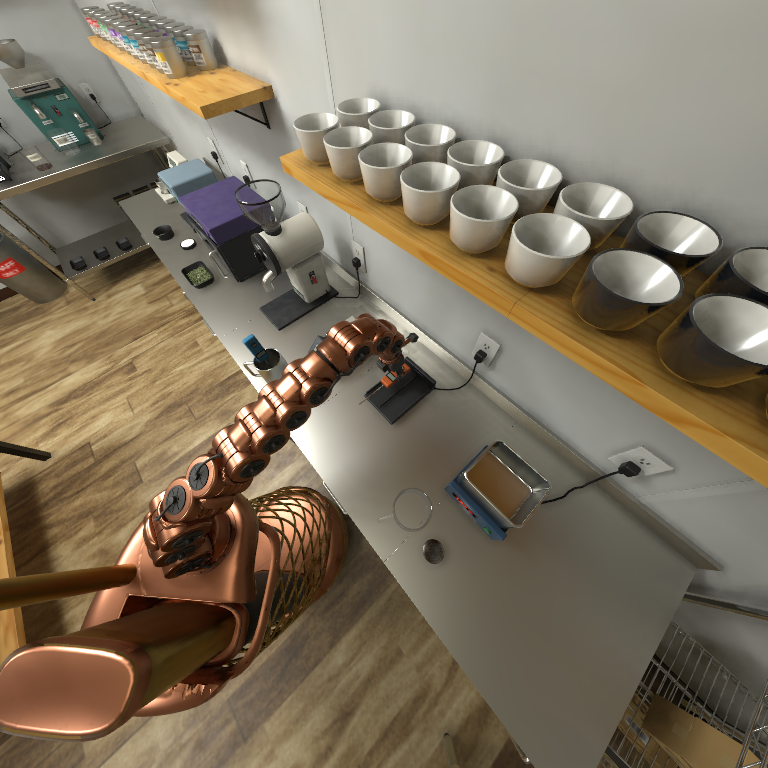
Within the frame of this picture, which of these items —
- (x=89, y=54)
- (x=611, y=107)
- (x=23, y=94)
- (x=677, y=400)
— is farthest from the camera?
(x=89, y=54)

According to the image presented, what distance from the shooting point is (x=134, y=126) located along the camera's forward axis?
7.571 ft

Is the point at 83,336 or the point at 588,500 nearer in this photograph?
the point at 588,500

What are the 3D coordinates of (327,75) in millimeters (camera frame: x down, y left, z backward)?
(-762, 140, -664)

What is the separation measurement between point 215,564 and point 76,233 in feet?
12.496

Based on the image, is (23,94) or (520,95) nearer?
(520,95)

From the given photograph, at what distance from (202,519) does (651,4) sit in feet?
3.388

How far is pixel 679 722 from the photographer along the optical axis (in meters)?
0.711

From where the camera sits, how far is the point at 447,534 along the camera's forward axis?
0.758 meters

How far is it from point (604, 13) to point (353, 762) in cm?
224.4

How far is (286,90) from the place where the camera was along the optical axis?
2.666 ft

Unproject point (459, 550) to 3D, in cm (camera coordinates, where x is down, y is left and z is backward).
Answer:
(45.7, -20.7, -73.9)

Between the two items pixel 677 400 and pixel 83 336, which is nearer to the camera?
pixel 677 400

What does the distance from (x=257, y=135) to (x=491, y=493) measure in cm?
160.3

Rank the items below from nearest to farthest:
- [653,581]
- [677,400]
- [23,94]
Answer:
[677,400]
[653,581]
[23,94]

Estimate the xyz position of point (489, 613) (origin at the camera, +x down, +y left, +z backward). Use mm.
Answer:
(574, -264, -672)

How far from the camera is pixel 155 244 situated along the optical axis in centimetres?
147.4

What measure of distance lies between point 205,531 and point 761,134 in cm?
106.3

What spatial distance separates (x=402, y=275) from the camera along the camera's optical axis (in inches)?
36.69

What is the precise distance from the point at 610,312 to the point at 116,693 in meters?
0.918

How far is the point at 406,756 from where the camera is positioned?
114.8cm

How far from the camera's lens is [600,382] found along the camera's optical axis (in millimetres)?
607

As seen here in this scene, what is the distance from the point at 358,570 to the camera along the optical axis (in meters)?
1.472
